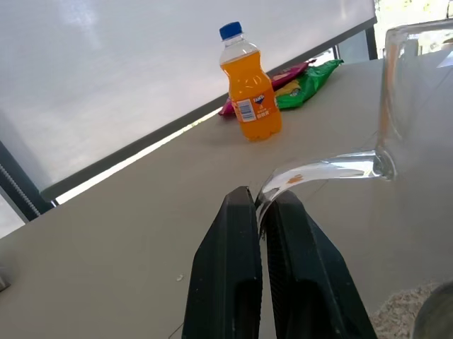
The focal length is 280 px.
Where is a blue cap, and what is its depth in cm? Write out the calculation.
Position in the image: (231, 30)
Endpoints: (220, 34), (241, 25)
Size in pixels = √((241 − 220)² + (34 − 25)²) = 23 px
True size ≈ 2.9 cm
Distance from the camera = focal length × true size ÷ size in pixels = 280 × 2.9 ÷ 23 = 35.3 cm
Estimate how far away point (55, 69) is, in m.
0.578
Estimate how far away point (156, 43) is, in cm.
68.8
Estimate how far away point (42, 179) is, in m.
0.596
